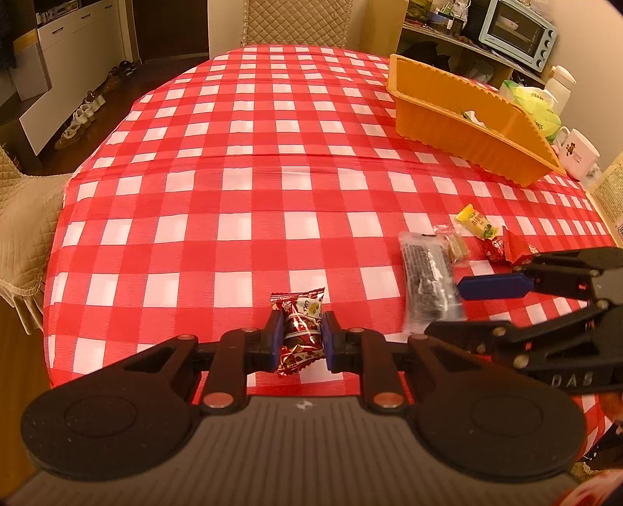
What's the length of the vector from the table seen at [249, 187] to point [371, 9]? 127.7 cm
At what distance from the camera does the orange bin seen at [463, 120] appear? 27.1 cm
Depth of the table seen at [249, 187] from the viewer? 25.8 cm
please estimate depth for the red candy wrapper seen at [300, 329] 14.6 cm
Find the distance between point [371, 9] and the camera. 95.5 cm
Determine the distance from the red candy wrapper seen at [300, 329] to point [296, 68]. 47.4 cm
